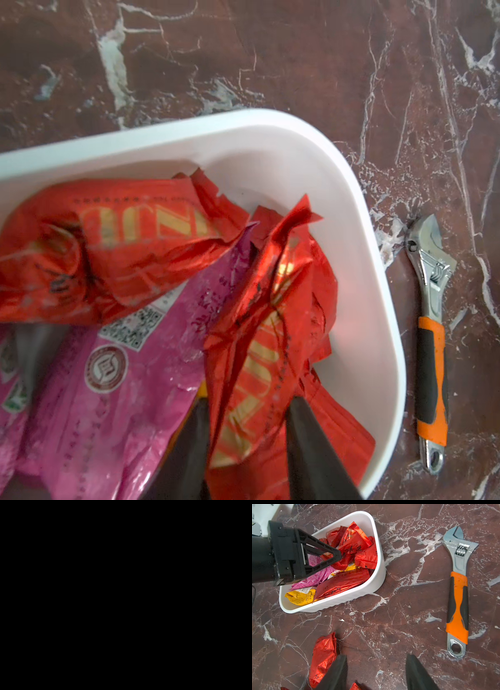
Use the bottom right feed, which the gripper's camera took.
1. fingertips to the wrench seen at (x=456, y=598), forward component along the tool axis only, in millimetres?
118 mm
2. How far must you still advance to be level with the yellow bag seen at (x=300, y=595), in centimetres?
19.2 cm
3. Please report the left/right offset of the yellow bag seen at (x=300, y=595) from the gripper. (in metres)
0.164 m left
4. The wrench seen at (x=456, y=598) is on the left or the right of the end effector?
right
